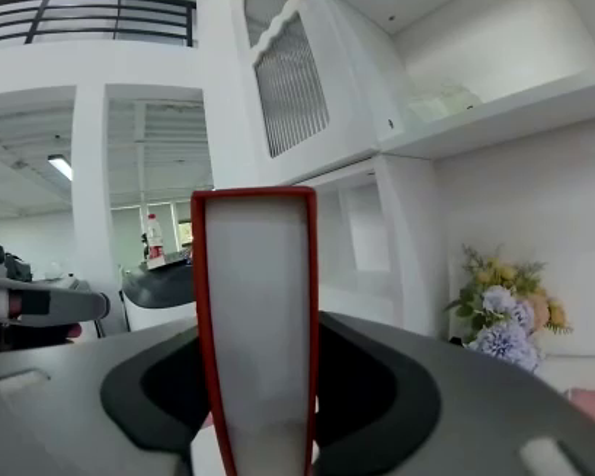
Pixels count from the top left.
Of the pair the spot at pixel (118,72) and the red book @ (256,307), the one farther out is the spot at pixel (118,72).
